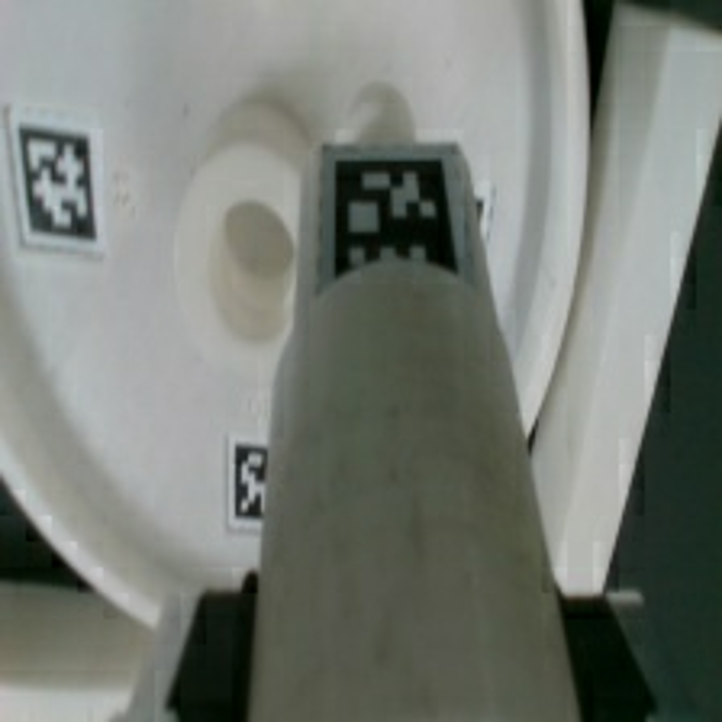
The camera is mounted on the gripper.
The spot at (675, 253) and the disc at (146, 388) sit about 17.2 cm from each other.
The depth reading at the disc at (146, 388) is 17.6 cm.
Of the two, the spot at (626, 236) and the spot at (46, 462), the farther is the spot at (46, 462).
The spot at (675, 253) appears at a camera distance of 15.4 cm.
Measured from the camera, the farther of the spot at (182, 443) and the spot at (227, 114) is the spot at (182, 443).
